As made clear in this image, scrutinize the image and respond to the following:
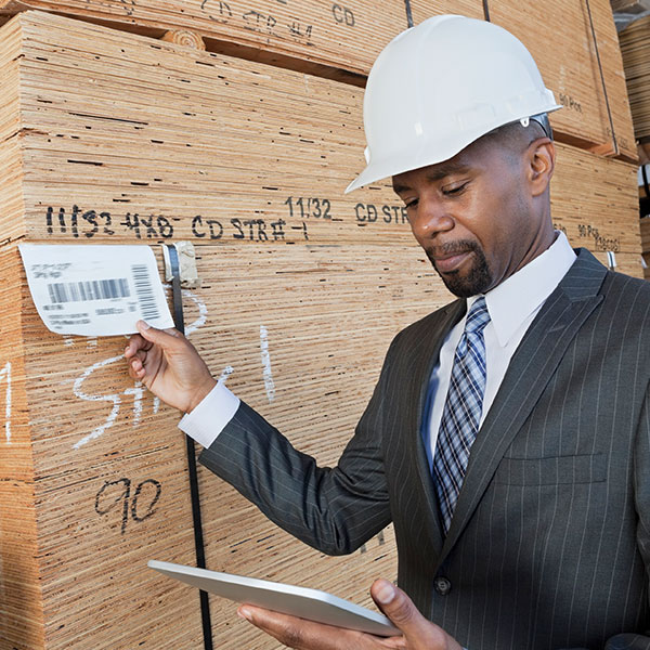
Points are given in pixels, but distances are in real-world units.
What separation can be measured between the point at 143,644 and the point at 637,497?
0.77 meters

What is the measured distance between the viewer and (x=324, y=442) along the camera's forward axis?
142 centimetres

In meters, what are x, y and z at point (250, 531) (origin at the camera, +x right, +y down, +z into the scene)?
(-0.14, 0.38, 1.27)

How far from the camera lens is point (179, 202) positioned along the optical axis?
118 centimetres

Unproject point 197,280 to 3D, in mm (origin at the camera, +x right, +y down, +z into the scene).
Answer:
(-218, -77, 1189)

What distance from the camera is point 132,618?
1.09 m

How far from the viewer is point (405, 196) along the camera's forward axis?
1.11 metres

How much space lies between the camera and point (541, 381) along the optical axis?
0.99 m

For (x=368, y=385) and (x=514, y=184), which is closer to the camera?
(x=514, y=184)

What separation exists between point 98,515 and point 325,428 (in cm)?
51

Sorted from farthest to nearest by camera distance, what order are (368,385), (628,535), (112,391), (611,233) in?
(611,233) → (368,385) → (112,391) → (628,535)

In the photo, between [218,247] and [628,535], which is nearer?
[628,535]

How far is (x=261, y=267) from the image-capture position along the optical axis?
1.30 metres

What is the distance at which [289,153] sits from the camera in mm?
1359

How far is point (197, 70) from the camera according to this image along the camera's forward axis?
122cm

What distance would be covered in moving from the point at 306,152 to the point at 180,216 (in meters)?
0.33

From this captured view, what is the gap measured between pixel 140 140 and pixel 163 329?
316mm

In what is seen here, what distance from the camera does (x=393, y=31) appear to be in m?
1.58

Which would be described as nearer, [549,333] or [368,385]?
[549,333]

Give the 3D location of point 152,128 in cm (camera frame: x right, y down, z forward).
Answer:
(-29, -33, 116)

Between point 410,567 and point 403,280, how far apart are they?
67 centimetres

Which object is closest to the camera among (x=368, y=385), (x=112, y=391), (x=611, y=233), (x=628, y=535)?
(x=628, y=535)

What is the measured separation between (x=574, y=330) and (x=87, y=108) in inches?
32.0
